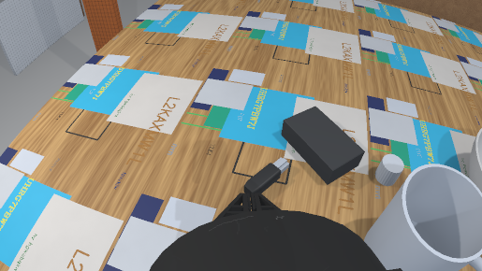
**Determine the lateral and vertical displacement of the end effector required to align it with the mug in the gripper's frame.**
Right by 18.6 centimeters / down by 6.0 centimeters

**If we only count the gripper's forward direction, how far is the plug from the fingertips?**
11.7 centimeters

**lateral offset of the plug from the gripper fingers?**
Right by 2.2 centimeters

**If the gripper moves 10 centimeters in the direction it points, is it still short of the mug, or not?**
No

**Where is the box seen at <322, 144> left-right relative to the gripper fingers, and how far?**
Right by 8.1 centimeters

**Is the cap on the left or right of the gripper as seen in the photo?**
Right

